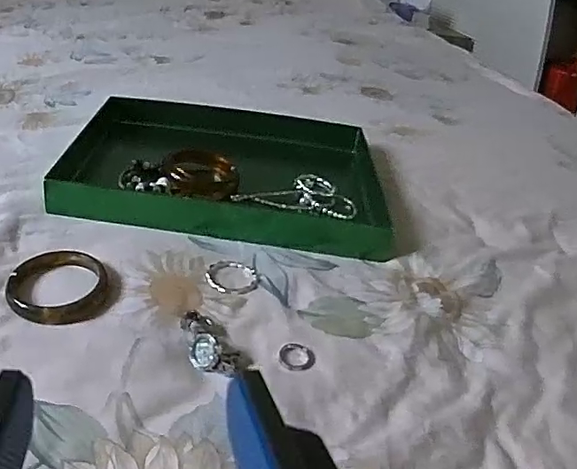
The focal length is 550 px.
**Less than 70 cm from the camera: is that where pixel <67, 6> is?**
No

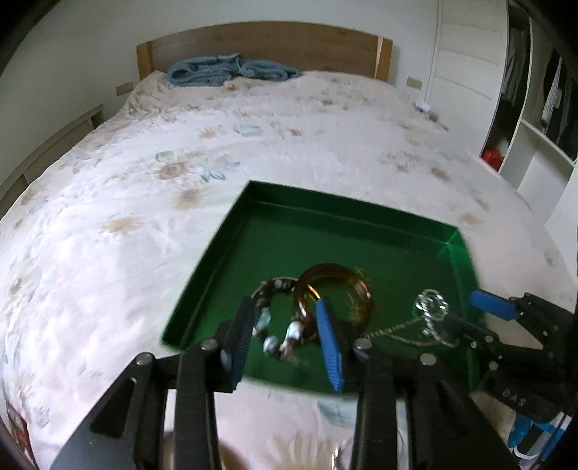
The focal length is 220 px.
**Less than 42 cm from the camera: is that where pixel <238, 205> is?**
Yes

